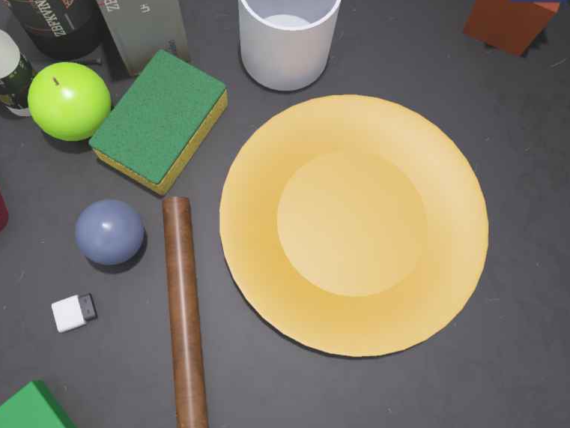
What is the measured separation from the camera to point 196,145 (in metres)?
0.506

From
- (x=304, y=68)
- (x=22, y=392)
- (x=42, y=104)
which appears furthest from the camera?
(x=304, y=68)

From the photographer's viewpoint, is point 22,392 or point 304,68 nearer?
point 22,392

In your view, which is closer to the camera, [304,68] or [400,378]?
[400,378]

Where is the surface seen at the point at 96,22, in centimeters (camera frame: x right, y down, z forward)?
(-18.4, -18.7, 51.6)

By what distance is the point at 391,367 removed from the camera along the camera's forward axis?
46.7cm

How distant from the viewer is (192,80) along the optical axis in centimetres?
49.2

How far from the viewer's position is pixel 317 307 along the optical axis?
1.537 feet

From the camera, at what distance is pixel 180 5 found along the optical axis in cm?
55.7

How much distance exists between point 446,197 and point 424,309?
109 mm

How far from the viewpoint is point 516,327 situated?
48.3cm

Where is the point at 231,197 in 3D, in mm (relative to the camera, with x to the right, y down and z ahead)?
(-49, -15, 485)

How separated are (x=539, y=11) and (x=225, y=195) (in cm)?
34.1

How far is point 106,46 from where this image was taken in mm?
540

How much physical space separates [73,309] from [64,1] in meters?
0.268

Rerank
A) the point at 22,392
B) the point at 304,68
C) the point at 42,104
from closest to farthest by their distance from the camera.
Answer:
the point at 22,392 < the point at 42,104 < the point at 304,68

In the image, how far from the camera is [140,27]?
46.6cm

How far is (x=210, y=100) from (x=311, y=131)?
101 millimetres

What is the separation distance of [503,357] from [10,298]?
440 mm

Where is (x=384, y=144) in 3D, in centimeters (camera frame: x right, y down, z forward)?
(9.7, -6.8, 51.7)

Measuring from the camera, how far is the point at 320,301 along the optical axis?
0.472 metres

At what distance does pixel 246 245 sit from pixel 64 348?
0.589 feet
